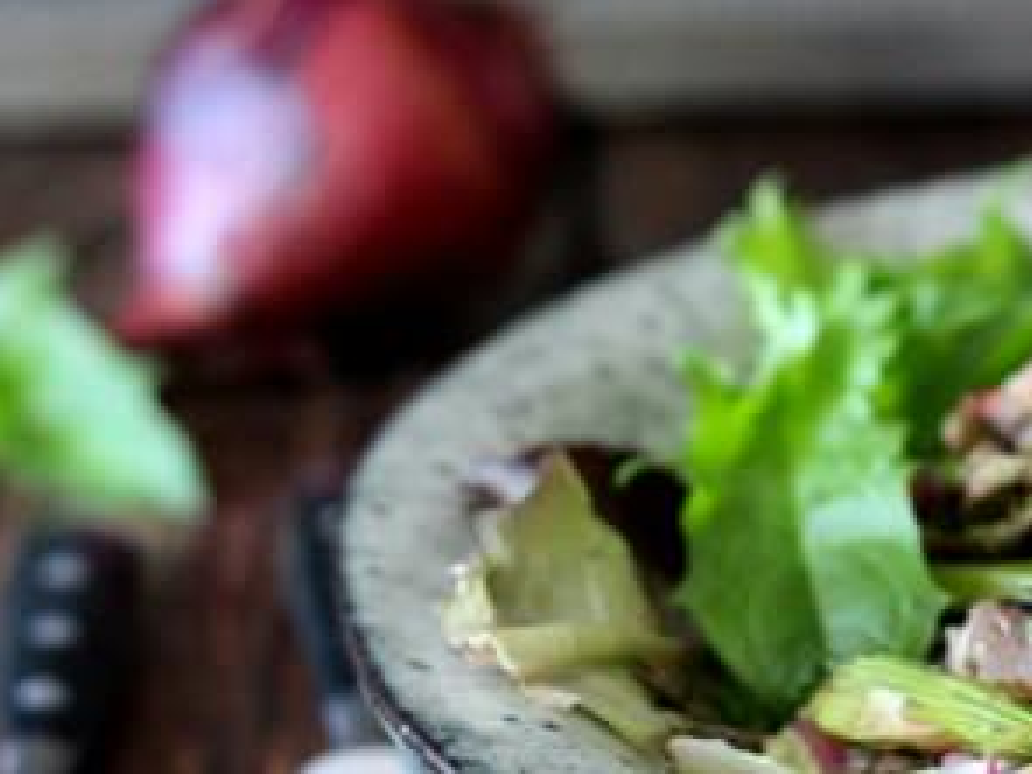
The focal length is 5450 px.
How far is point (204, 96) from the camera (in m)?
0.917
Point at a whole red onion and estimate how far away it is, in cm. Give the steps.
Position in the image: (334, 148)
Opposite edges: (120, 316), (533, 26)
Span in the image = √((533 - 120)² + (316 - 26)²) = 505 px
Physical span ≈ 8.5 cm
Depth = focal length × physical span / span in the image = 5450 × 8.5 / 505 = 91.7 cm
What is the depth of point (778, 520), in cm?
70.8
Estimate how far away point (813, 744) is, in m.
0.672
